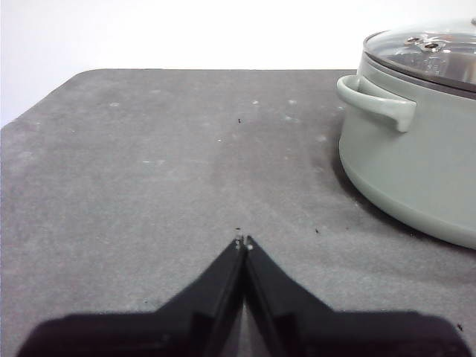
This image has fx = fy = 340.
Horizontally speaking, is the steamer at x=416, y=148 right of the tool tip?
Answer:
yes
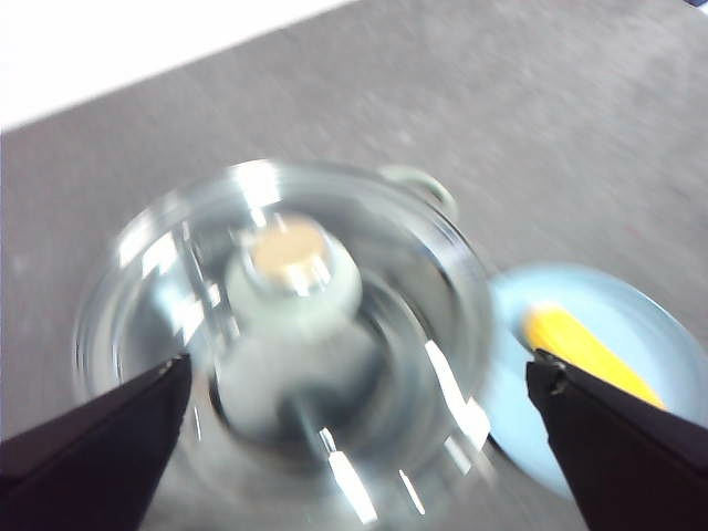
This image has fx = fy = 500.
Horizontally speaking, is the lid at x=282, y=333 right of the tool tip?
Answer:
no
